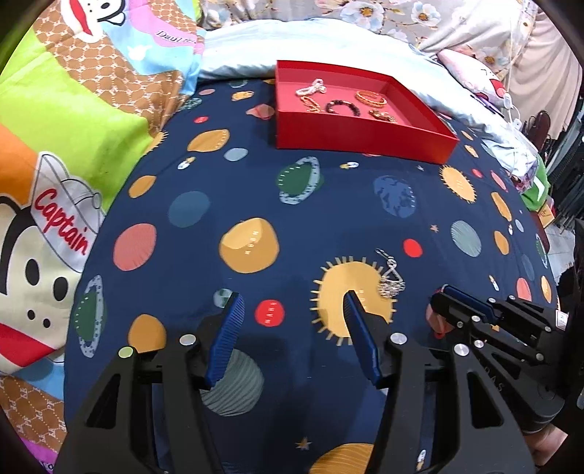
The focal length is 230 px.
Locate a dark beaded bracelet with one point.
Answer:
[343,107]

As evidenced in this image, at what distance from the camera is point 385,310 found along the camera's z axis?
6.09 inches

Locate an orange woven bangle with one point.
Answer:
(371,97)

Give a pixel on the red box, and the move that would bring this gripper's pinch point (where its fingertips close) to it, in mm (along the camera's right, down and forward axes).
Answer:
(365, 137), offset (83, -147, 95)

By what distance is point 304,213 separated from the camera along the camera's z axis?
7.63 inches

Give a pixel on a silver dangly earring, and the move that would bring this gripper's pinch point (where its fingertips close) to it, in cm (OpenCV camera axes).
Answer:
[391,279], offset (8.1, 0.0, 3.8)

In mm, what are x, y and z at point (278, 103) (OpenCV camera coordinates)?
(-14, -141, 206)

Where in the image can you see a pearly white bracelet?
[310,88]

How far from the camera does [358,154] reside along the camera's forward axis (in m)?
0.243

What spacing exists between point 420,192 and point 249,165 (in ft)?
0.632

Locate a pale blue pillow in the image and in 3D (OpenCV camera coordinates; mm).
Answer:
(241, 55), at (-109, -390, 356)

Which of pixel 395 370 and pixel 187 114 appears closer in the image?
pixel 395 370

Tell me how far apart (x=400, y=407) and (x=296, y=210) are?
0.169 metres

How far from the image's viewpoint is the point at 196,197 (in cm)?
19.5

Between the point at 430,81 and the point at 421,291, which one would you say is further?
the point at 430,81

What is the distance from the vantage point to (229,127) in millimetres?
261

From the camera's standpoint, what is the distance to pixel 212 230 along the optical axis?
0.585 feet

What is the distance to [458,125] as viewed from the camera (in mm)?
379

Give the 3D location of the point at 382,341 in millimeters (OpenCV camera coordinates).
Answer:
(35, 41, 76)

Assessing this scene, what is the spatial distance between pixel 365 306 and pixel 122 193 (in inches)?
10.59

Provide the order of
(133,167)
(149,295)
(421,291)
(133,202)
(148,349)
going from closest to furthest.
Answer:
(148,349) < (149,295) < (421,291) < (133,202) < (133,167)

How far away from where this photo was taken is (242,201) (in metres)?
0.196

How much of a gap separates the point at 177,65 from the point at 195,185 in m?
0.281
